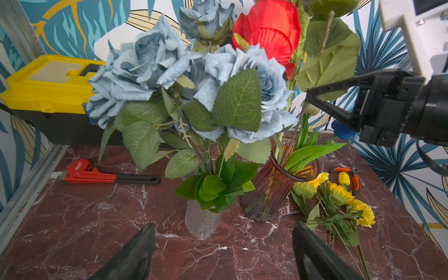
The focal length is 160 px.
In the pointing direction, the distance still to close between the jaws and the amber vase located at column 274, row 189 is 192 mm.
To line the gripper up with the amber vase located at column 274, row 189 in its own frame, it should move 109 mm to the right and 153 mm down.
